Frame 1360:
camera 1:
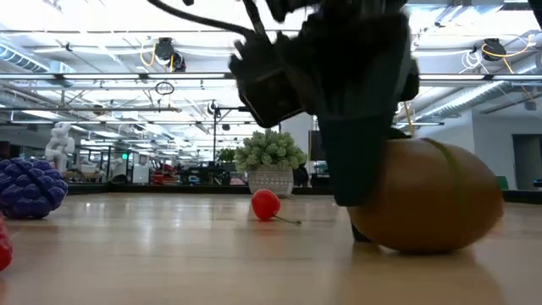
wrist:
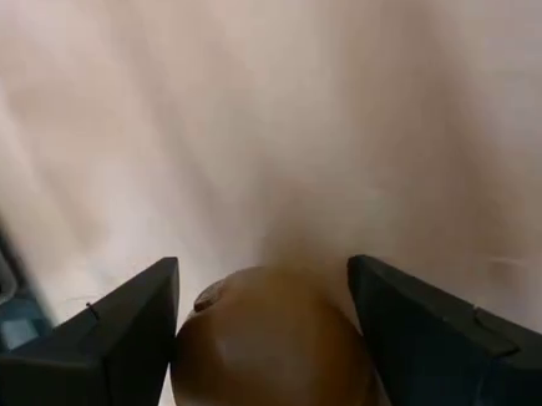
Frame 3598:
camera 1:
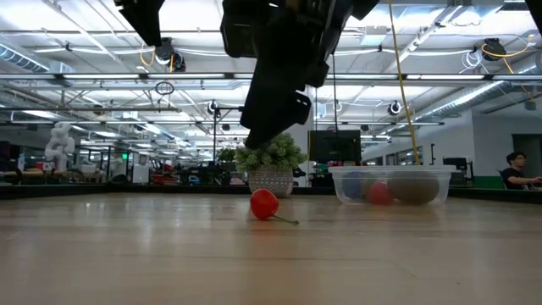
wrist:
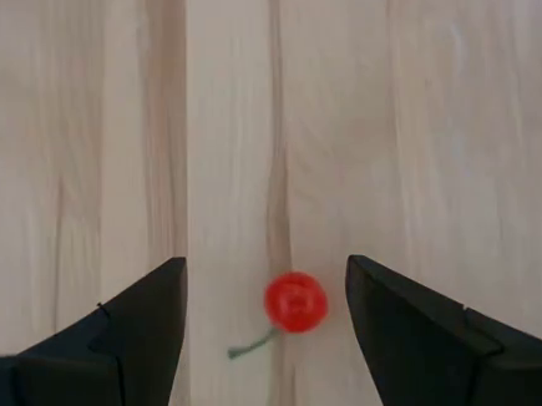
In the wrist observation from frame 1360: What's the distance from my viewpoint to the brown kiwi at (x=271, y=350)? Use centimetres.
approx. 8.1 centimetres
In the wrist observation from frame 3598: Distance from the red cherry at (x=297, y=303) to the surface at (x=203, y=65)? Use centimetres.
approx. 12.1 centimetres
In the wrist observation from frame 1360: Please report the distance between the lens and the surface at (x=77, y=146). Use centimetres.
approx. 12.2 centimetres
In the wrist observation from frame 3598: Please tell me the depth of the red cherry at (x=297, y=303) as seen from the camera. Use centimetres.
approx. 15.7 centimetres
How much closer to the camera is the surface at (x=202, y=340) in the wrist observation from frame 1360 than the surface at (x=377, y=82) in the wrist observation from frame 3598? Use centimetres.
9.6 centimetres
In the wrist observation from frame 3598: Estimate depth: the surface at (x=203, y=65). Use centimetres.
approx. 19.5 centimetres
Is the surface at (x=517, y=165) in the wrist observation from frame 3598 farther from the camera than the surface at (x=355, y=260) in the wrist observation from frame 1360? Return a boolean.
true
